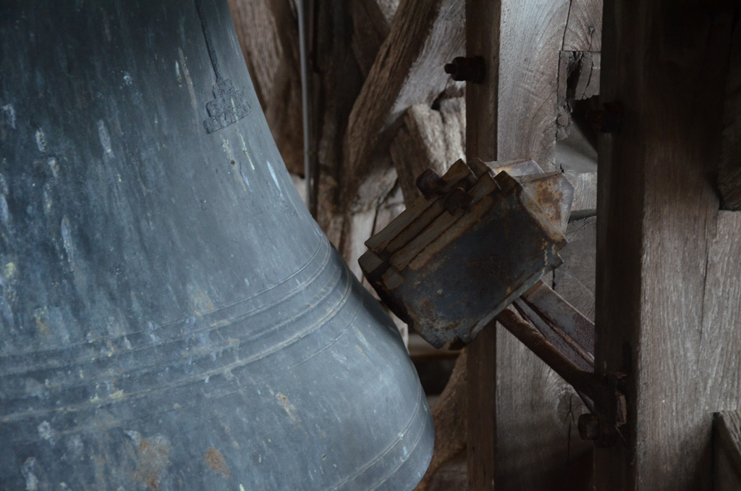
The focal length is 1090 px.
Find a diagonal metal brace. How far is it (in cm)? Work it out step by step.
Pixel: (569, 357)
Edges: (524, 292), (618, 435)
Apparent span = sqrt((618 - 524)^2 + (435 - 292)^2) = 171 px
True span: about 30.0 cm
Distance from the camera = focal length * true span / apparent span = 1090 * 30.0 / 171 = 191.2 cm
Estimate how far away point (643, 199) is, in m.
1.661
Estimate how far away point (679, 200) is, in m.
1.662
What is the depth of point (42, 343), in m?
1.452
